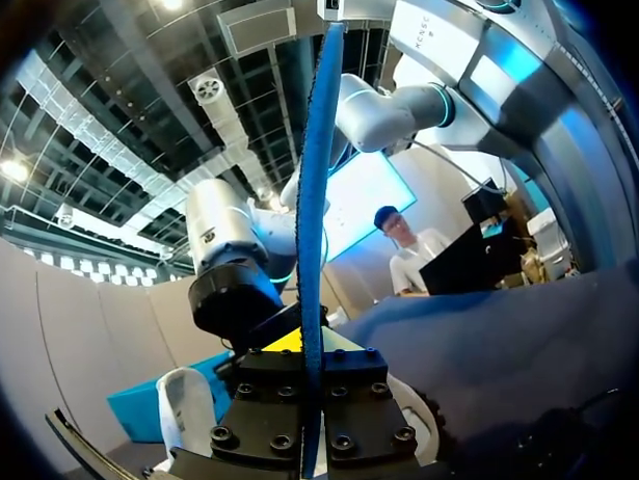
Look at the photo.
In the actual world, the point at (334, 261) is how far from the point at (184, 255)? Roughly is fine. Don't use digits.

six hundred three centimetres

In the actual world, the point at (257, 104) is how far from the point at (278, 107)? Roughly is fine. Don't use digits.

sixty-two centimetres

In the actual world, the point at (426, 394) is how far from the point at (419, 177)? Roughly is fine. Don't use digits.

two hundred fifty-three centimetres

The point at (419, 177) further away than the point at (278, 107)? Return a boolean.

false

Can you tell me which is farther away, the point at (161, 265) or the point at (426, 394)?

the point at (161, 265)

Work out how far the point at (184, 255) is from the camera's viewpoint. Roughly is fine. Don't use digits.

six hundred twenty-two centimetres

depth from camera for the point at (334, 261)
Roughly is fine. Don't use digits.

two hundred twenty-nine centimetres

